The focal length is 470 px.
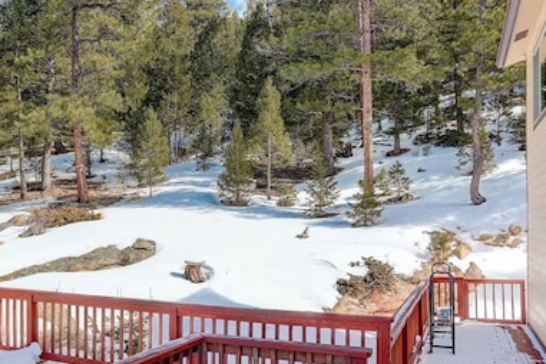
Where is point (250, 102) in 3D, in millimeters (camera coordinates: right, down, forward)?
(-1264, -4016, 24289)

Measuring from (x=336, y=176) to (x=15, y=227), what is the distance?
1412 cm

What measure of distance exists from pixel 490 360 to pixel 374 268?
5.27 metres

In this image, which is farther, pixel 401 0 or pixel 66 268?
pixel 401 0

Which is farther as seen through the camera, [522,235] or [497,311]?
[522,235]

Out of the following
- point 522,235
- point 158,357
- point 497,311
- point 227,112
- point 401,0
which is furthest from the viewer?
point 227,112

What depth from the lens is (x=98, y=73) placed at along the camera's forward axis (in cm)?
1900

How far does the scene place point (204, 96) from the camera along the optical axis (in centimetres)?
2724

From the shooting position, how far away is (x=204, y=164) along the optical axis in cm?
2676

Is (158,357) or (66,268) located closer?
(158,357)

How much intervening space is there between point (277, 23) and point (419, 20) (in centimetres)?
989

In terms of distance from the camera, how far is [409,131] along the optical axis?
2564 centimetres

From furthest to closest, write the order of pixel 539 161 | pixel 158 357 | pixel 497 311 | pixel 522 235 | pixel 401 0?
pixel 401 0, pixel 522 235, pixel 497 311, pixel 539 161, pixel 158 357

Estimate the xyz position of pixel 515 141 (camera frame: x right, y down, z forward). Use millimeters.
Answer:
(11460, -1855, 23922)

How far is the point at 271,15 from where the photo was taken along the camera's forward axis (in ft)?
95.3

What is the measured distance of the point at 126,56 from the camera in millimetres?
18785

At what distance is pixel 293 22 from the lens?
21227mm

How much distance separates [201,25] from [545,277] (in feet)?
102

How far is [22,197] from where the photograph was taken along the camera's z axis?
21273 mm

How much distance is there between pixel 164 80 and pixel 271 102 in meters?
11.1

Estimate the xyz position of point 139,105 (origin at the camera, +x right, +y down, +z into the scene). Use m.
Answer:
(-7.75, -4.39, 26.69)

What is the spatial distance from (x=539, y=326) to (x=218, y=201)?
1417 cm

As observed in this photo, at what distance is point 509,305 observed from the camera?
11.2 metres
